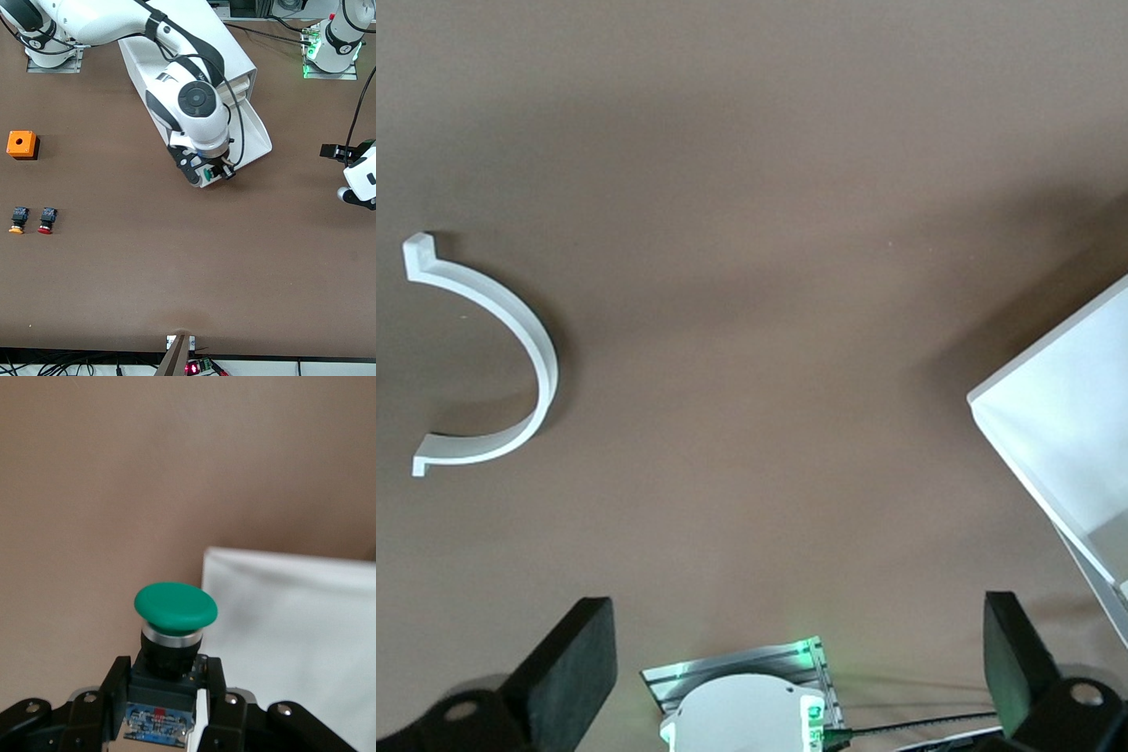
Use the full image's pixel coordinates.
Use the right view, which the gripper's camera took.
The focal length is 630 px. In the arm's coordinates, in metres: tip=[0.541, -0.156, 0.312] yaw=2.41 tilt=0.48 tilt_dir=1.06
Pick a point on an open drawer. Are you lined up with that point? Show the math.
Open drawer: pixel (1127, 447)
Spot straight below the gripper: (774, 222)
Offset right in the image ~ 0.258 m
Offset up in the image ~ -0.168 m
Image right, in the arm's axes = (cos(yaw), sin(yaw)) = (cos(2.41), sin(2.41)) = (-0.744, 0.668)
Image up, in the arm's axes = (-sin(yaw), cos(yaw)) = (-0.668, -0.744)
Move = offset right * image right + offset up * image up = 0.258 * (-0.744, 0.668) + (-0.168) * (-0.668, -0.744) = (-0.080, 0.297) m
Target = tip + move = (0.541, -0.156) + (-0.080, 0.297) = (0.461, 0.141) m
Length of the move = sqrt((-0.080)**2 + 0.297**2) = 0.308 m
Lined up (within 0.02 m)? 0.308 >= 0.02, so no
